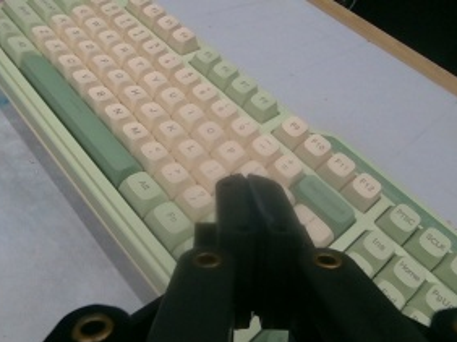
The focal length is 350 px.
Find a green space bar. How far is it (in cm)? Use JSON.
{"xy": [117, 166], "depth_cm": 18.7}
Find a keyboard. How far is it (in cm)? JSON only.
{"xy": [151, 119], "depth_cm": 21.2}
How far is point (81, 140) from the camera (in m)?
0.201
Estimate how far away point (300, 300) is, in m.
0.072
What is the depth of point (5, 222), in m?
0.185
